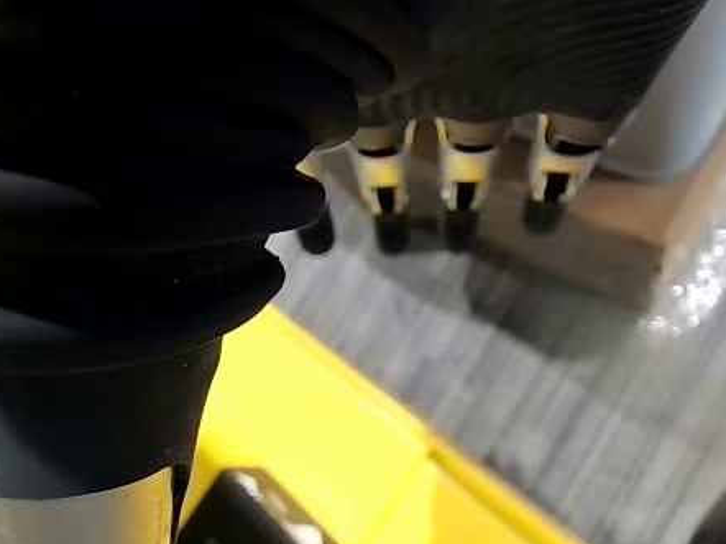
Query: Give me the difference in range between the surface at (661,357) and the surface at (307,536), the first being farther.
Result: 13.5 centimetres
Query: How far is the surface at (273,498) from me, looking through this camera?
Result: 39.6 centimetres
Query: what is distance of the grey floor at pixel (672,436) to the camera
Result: 47.9 centimetres
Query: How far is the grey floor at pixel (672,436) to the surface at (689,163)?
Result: 27.9 centimetres
